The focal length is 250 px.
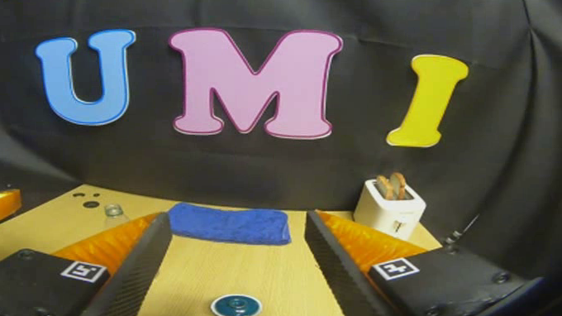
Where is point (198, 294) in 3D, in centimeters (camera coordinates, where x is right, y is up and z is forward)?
(-15.3, -33.5, 43.0)

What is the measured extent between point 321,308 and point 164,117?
609 millimetres

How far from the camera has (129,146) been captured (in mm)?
570

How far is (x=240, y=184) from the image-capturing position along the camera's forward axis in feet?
2.13

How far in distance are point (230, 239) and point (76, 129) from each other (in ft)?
1.86

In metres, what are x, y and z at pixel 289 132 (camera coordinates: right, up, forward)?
(0.021, 0.065, 0.578)

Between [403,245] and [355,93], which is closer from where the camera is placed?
[403,245]

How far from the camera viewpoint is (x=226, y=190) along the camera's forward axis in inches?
26.00

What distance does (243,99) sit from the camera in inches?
20.75

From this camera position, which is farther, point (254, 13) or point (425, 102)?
point (425, 102)

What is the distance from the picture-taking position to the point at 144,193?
25.99 inches

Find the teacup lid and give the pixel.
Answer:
[236,306]

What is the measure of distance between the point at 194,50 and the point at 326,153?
1.343 ft

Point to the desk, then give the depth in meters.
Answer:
(276, 313), 0.401 meters

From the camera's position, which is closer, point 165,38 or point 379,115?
point 165,38

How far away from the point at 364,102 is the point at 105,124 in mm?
656

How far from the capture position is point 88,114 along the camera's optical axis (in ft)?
1.66

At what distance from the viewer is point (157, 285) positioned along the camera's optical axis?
0.42 m

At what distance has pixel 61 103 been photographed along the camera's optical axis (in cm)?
47.9
